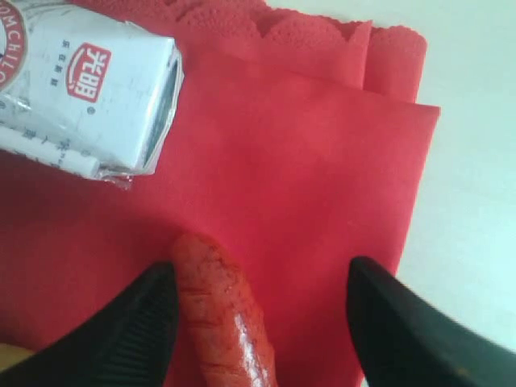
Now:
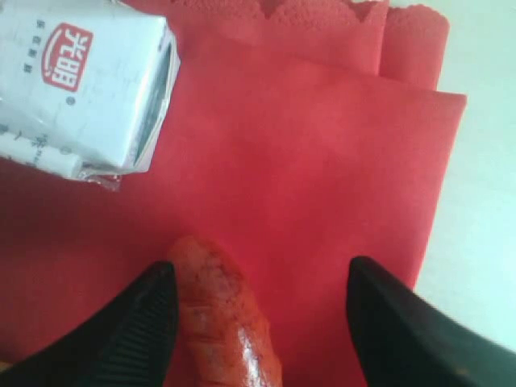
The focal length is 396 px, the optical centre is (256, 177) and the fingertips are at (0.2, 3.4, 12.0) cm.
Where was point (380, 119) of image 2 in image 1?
[363, 128]
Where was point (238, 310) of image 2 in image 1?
[235, 298]
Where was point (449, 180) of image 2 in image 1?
[426, 183]
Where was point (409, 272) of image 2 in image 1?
[390, 265]
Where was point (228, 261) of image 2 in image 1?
[227, 255]
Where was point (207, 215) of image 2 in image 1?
[208, 213]
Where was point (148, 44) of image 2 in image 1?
[159, 61]
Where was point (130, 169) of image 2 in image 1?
[140, 171]
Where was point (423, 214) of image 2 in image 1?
[402, 213]
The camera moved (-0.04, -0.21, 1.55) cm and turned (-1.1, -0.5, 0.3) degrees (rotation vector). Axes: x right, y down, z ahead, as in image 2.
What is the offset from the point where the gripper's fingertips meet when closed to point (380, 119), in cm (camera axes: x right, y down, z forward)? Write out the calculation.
In image 1: (363, 128)
Lens distortion: small, but there's too little parallax to triangulate reliably
Depth ≈ 14.1 cm
Right of the camera = (x - centre x) * depth / focal length = (380 - 256) * 14.1 / 396 = 4.4 cm
Down from the camera = (y - centre y) * depth / focal length = (119 - 177) * 14.1 / 396 = -2.1 cm
From the fingertips = (right, down, depth) - fingertips = (4.4, -2.1, 14.1) - (0.2, 3.4, 12.0) = (4.2, -5.5, 2.1) cm
Between the fingers? no
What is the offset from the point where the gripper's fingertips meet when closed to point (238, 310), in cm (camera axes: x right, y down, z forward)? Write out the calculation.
In image 1: (235, 298)
Lens distortion: small
With the camera's turn undone = (235, 298) rotated by (1.1, 0.5, -0.3) degrees = (239, 290)
Parallax in y = 290 - 310 = -20 px
Pixels from centre = 290 - 177 = 113 px
Depth = (focal length * move down - pixels from centre * move ahead) / parallax = (396 * (-0.21) - 113 * 1.55) / (-20) = (-83.16 - 175.15) / (-20) = -258.31 / (-20) = 12.9 cm
Right of the camera = (x - centre x) * depth / focal length = (238 - 256) * 12.9 / 396 = -0.6 cm
Down from the camera = (y - centre y) * depth / focal length = (310 - 177) * 12.9 / 396 = 4.3 cm
From the fingertips = (right, down, depth) - fingertips = (-0.6, 4.3, 12.9) - (0.2, 3.4, 12.0) = (-0.8, 0.9, 0.9) cm
Between the fingers? maybe
